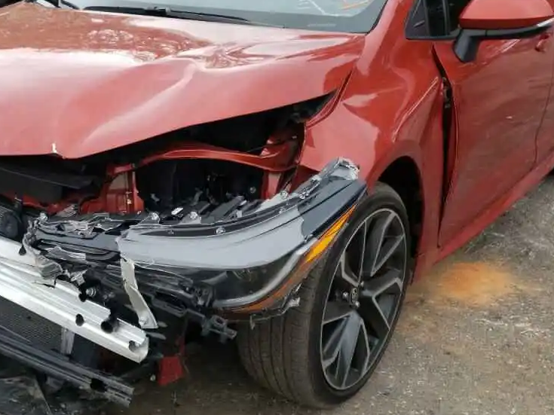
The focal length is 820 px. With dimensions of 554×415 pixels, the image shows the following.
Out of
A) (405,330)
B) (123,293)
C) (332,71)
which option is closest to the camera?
(123,293)

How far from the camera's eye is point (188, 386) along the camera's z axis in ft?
9.47

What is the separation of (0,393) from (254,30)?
1442mm

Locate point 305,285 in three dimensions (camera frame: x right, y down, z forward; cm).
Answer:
(8, 23, 242)

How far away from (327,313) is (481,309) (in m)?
1.22

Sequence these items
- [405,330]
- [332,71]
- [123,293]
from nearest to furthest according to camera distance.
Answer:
[123,293], [332,71], [405,330]

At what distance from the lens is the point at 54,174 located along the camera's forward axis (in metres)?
2.27

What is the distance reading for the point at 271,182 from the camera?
2376 millimetres

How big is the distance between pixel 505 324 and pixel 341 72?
1.49 metres

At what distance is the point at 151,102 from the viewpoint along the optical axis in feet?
7.29

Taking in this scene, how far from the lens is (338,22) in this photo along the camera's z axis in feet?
9.28

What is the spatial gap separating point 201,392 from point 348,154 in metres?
1.03

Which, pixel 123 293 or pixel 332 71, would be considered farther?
pixel 332 71

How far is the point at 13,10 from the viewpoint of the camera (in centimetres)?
334

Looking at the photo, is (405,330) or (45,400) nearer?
(45,400)

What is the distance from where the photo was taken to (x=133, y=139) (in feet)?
6.97

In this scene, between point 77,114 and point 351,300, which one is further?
point 351,300

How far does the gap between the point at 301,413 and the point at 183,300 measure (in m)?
0.91

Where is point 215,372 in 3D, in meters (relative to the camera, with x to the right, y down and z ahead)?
(-0.22, 0.60, 2.97)

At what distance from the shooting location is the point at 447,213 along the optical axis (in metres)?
3.24

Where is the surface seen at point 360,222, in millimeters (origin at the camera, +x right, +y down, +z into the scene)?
(259, 47, 2579)

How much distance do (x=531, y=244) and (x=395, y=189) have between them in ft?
5.26

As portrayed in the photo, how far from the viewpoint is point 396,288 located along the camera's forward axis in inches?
117
